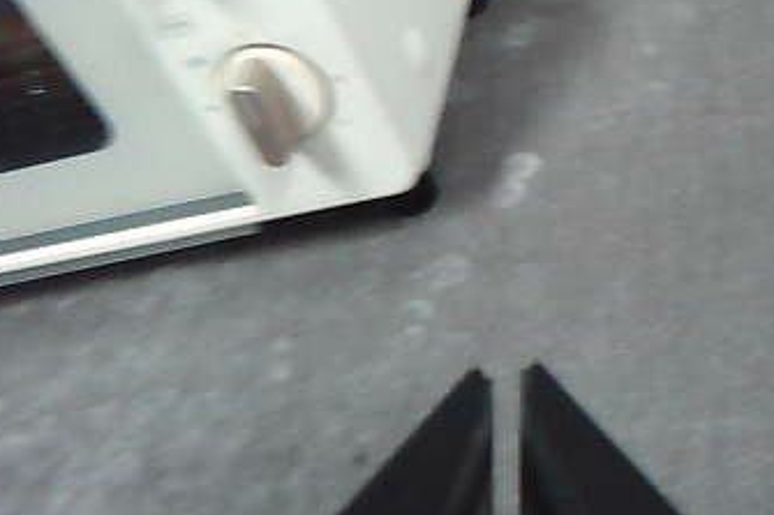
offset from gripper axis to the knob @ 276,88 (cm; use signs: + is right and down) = -7, 3
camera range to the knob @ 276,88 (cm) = 33
